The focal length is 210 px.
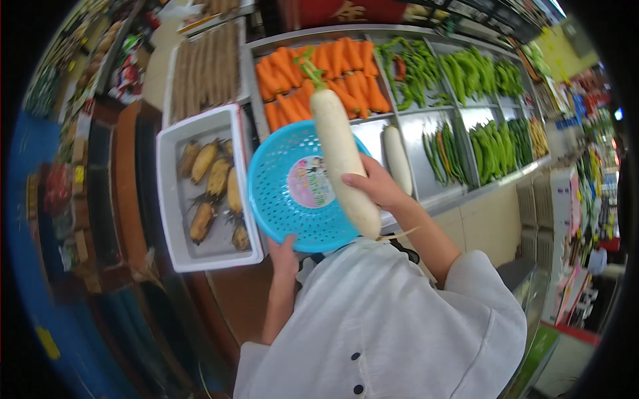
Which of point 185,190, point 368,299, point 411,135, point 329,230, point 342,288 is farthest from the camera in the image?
point 411,135

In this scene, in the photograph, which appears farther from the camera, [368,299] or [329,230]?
[329,230]

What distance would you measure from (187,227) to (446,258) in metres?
0.787

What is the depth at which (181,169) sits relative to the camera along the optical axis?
24.81 inches

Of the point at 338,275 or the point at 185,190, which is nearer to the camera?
the point at 338,275

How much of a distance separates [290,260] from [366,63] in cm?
74.7

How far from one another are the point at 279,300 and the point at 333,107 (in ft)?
1.360

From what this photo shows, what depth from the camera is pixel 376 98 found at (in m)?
0.684

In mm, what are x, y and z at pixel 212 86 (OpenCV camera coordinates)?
(-434, -466, 646)

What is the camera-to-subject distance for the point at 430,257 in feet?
1.182

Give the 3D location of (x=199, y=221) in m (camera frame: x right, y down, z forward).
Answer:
(-0.418, 0.068, 0.618)

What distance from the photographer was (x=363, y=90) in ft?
2.225

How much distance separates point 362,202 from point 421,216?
116 mm

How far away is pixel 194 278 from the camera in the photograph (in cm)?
132.2

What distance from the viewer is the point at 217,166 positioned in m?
0.633

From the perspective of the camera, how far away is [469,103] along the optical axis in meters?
0.728

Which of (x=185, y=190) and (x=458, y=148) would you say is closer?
(x=185, y=190)

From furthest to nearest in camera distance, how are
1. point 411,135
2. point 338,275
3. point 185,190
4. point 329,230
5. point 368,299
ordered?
point 411,135, point 185,190, point 329,230, point 338,275, point 368,299

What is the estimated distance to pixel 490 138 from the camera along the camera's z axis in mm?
690

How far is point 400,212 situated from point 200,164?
643mm

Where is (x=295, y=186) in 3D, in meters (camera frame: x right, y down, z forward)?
(-0.071, -0.044, 0.580)

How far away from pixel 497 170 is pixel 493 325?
0.929 m

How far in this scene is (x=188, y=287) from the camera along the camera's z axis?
1226 millimetres
